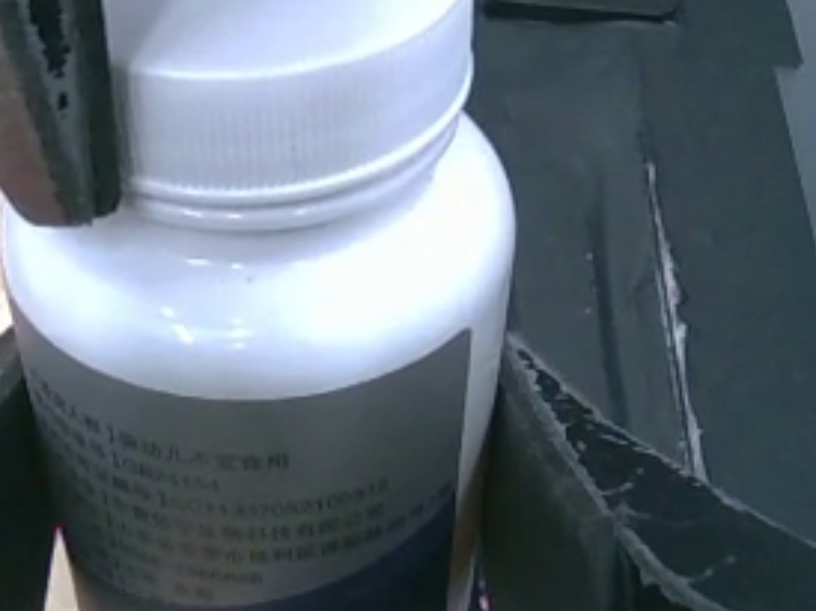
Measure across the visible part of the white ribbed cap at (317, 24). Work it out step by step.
Real span: about 2.8 cm
Edges: (112, 51), (473, 4)
Span in pixels = sqrt((473 - 112)^2 + (51 - 4)^2) = 364 px
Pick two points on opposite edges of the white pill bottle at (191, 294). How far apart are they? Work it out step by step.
Real span: about 4.4 cm
Edges: (7, 271), (500, 333)
Span in pixels = sqrt((500 - 7)^2 + (333 - 271)^2) = 497 px
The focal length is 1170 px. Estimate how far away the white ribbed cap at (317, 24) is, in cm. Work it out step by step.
Distance from the camera = focal length * real span / span in pixels = 1170 * 2.8 / 364 = 9.0 cm
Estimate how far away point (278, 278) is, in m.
0.092
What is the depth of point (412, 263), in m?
0.096
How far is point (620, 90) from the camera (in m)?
0.387
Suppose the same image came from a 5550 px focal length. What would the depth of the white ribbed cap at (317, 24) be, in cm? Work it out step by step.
Distance from the camera = focal length * real span / span in pixels = 5550 * 2.8 / 364 = 42.7 cm
